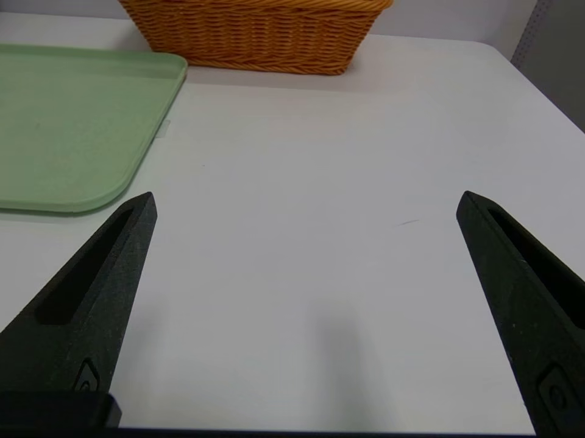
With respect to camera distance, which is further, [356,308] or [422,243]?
[422,243]

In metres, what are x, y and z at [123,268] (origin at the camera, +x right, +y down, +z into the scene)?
(-0.040, 0.012, 0.092)

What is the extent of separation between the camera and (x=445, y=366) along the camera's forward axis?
0.652 feet

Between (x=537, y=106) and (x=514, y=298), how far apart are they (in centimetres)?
42.2

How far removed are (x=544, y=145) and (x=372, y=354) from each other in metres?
0.29

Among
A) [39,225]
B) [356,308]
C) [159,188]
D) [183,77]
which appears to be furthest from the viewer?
[183,77]

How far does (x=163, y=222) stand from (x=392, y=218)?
15.6 cm

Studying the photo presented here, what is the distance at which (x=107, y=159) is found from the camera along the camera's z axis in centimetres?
29.9

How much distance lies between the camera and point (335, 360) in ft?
0.64

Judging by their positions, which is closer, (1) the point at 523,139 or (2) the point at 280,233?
(2) the point at 280,233

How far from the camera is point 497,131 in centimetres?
38.3

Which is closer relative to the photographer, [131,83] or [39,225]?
[39,225]

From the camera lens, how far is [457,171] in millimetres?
327

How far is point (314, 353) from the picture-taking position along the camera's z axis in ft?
0.65

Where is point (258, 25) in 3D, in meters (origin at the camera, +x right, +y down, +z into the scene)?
(-0.036, -0.197, 0.401)

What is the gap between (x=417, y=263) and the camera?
0.816ft

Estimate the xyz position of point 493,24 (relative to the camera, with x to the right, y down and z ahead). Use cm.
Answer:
(28.6, -27.7, 57.6)

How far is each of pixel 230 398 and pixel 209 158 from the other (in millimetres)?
192

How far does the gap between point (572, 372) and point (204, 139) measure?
306mm

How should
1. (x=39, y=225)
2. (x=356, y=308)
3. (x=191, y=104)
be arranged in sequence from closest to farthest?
(x=356, y=308)
(x=39, y=225)
(x=191, y=104)

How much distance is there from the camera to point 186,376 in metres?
0.18

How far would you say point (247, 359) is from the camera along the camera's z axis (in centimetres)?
19.2

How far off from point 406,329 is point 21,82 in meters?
0.42
